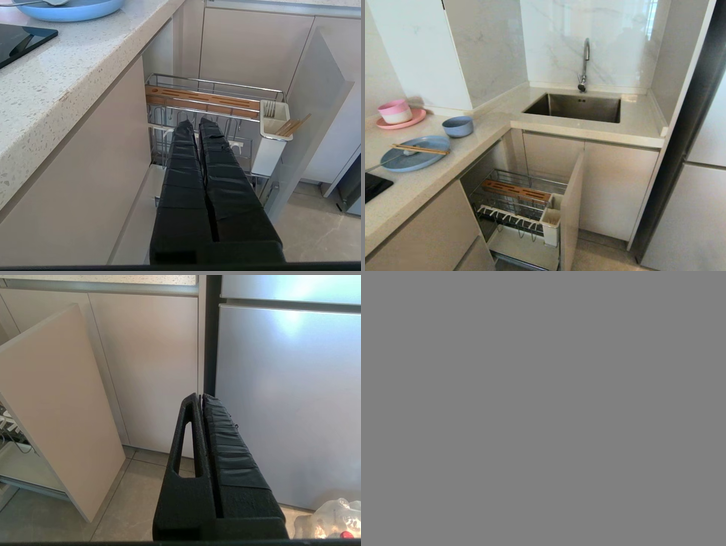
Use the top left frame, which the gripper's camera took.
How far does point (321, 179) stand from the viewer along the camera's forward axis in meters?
1.067

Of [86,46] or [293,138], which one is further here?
[293,138]

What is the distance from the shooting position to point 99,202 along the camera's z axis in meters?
0.388

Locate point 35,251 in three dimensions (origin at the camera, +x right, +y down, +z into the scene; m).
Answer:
(-0.155, 0.123, 0.251)

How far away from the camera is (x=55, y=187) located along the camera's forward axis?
0.880ft

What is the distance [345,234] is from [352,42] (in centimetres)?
74.5

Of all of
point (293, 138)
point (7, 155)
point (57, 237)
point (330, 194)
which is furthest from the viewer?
point (330, 194)

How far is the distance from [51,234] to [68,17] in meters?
0.317

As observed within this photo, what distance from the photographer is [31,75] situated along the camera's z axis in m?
0.263

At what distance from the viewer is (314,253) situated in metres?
0.945

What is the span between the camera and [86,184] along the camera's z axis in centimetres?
33.7

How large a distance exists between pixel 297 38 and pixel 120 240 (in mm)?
736

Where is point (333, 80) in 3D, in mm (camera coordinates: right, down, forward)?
(291, -104, 476)

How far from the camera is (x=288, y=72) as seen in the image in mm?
810

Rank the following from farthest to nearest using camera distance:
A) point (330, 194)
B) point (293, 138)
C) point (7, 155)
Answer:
point (330, 194) → point (293, 138) → point (7, 155)

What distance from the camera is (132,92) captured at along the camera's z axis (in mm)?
463

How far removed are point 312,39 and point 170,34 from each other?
409mm

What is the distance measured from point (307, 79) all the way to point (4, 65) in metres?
0.653

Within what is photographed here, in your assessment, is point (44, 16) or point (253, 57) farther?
point (253, 57)

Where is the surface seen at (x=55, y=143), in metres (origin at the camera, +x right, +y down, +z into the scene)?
(-0.125, 0.008, 0.238)

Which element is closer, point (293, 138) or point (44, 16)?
point (44, 16)

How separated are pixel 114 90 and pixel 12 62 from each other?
5.43 inches

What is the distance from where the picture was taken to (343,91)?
0.432m
